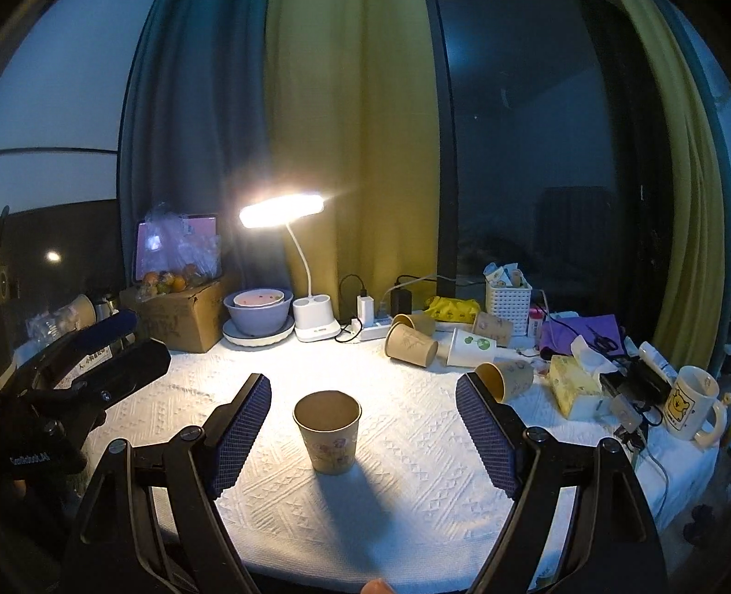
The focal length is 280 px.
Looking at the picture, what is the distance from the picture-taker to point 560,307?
2.588ft

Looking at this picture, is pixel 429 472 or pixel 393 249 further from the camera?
pixel 393 249

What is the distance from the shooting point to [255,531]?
0.19 m

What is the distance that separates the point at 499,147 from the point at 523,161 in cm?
8.9

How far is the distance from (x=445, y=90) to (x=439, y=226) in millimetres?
357

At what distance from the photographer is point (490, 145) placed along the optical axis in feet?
2.11

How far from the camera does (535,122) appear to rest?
0.63 meters

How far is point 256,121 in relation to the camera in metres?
0.50

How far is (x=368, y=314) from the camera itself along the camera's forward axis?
0.63 m

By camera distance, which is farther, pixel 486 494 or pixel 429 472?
pixel 429 472

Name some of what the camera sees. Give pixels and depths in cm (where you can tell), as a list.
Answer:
- white cloth [413, 481]: 26.3 cm
- lamp [283, 210]: 47.4 cm
- power strip [372, 330]: 61.5 cm
- cup [326, 430]

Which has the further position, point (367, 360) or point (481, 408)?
point (367, 360)

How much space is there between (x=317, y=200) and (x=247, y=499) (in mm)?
461

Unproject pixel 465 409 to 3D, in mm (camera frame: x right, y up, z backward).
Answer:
(41, -45, -103)

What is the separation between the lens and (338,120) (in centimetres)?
52.9

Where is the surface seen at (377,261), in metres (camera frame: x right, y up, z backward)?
(0.028, 0.082, -0.649)

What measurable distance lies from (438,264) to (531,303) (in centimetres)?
24.2

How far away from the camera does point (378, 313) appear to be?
2.171 feet
